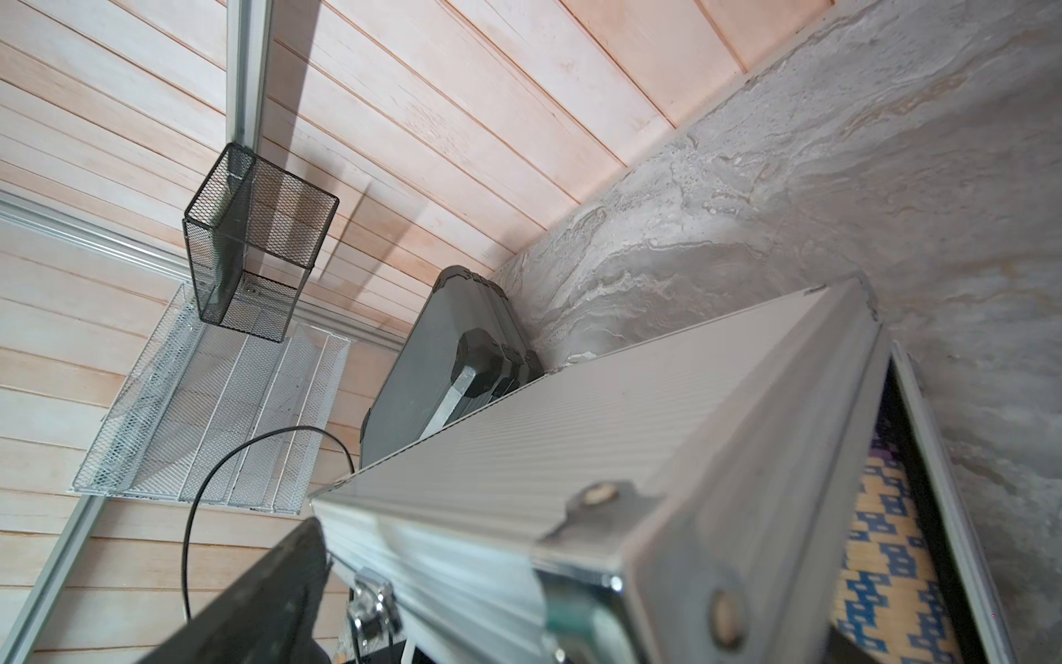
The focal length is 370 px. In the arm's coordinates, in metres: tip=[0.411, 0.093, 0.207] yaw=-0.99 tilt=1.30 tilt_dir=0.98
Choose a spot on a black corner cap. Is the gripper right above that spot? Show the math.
Black corner cap: pixel (481, 353)
Spot straight below the gripper: (824, 583)
Error right in the picture ≈ -0.181 m
Error up in the picture ≈ 0.181 m
Picture right, in the arm's axes = (cos(yaw), sin(yaw)) = (cos(-0.99), sin(-0.99)) = (0.549, -0.836)
Picture up, in the arm's axes = (-sin(yaw), cos(yaw)) = (0.836, 0.549)
Move = error right × picture right + error up × picture up = -0.181 × (0.549, -0.836) + 0.181 × (0.836, 0.549) = (0.052, 0.251) m
Target = tip + move = (0.411, 0.093) + (0.052, 0.251) = (0.463, 0.344) m
Length of the move = √(0.052² + 0.251²) = 0.256 m
Lined up (within 0.02 m)? 0.256 ≥ 0.02, so no
